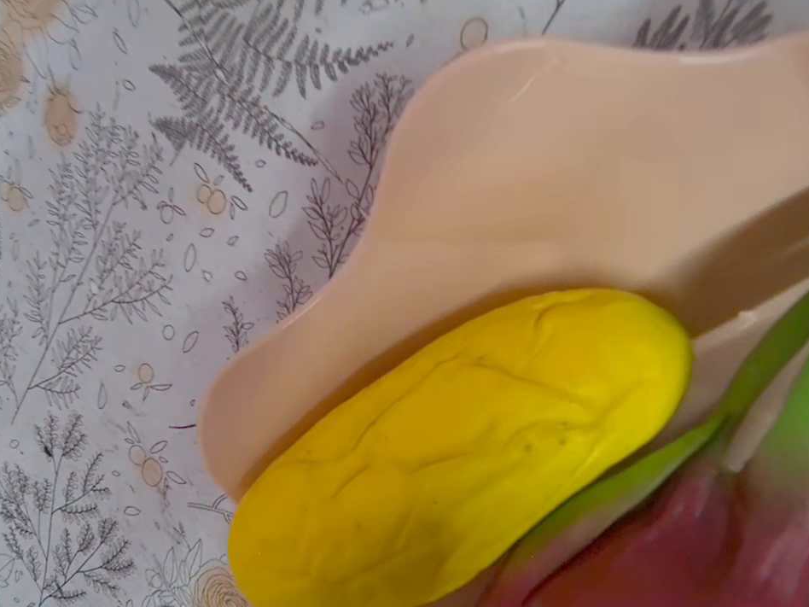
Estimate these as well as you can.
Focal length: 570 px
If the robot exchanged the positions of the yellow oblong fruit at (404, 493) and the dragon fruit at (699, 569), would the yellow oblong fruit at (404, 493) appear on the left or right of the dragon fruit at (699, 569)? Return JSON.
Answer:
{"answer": "right"}
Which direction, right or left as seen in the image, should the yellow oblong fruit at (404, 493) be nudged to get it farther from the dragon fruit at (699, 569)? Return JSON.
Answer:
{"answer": "left"}
